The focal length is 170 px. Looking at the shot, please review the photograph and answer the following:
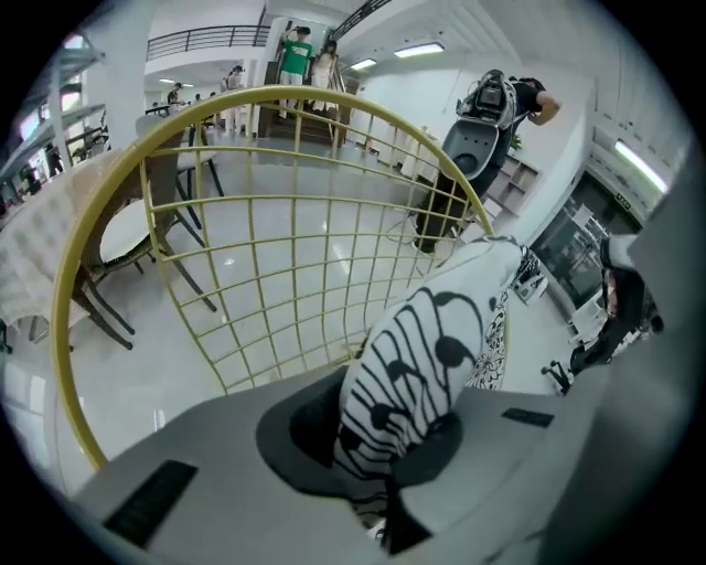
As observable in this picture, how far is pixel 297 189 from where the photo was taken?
1.423 meters

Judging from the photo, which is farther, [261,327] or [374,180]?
[374,180]

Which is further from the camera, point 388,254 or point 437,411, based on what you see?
point 388,254

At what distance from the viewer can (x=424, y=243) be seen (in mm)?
1299

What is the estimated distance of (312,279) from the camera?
2.854 feet

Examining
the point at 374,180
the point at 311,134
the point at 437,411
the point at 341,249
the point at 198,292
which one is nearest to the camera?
the point at 437,411

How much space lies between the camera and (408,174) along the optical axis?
2310 mm

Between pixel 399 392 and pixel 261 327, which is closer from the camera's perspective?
pixel 399 392

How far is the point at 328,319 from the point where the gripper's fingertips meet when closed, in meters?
0.658

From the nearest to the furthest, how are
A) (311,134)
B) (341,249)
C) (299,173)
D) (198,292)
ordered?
1. (198,292)
2. (341,249)
3. (299,173)
4. (311,134)

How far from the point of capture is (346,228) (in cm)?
128.4

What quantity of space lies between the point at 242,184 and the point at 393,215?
59.65 inches

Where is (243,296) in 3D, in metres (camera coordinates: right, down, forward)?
(-0.504, 0.075, 0.690)

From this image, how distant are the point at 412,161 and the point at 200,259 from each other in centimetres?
283.6

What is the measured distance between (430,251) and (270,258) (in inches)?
47.81

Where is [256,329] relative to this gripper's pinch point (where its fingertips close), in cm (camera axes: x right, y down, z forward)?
(-39.9, 14.8, 50.2)

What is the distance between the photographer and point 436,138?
1.873 meters

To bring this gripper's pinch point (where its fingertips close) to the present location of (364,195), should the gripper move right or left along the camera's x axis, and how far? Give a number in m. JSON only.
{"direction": "right", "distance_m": 0.131}

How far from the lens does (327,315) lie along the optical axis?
2.482 ft

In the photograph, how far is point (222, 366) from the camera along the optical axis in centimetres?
48.1

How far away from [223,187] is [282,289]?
118.3 cm

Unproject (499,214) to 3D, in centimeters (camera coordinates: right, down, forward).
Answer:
(149.4, -66.9, 130.1)

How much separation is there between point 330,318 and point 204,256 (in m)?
0.785

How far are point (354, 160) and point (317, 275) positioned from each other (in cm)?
201.7

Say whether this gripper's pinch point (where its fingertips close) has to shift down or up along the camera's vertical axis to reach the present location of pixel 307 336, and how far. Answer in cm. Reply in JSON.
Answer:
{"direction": "down", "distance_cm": 18.1}

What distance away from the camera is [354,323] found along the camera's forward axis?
2.515 ft

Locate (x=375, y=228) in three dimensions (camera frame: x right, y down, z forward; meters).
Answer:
(0.205, -0.449, 1.410)
